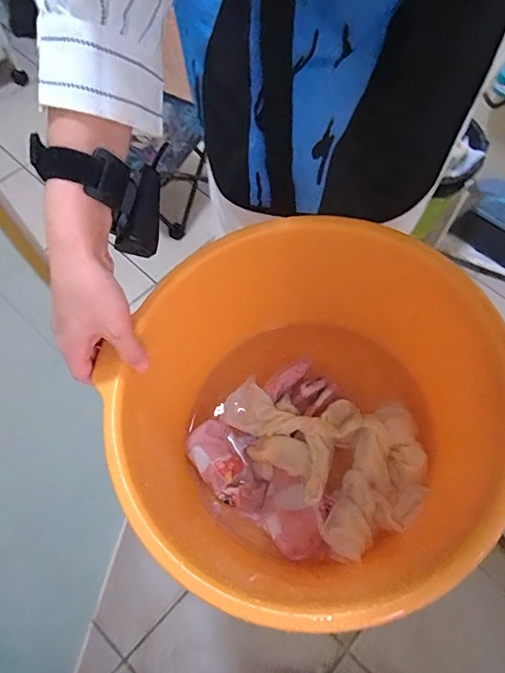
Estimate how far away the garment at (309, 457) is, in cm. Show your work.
Edge pixels: (241, 385), (373, 542)
Real span ≈ 24.9 cm
Span in pixels = √((373 - 241)² + (542 - 385)²) = 205 px
Focal length ≈ 430 px
Distance = focal length · real span / span in pixels = 430 · 24.9 / 205 = 52.2 cm
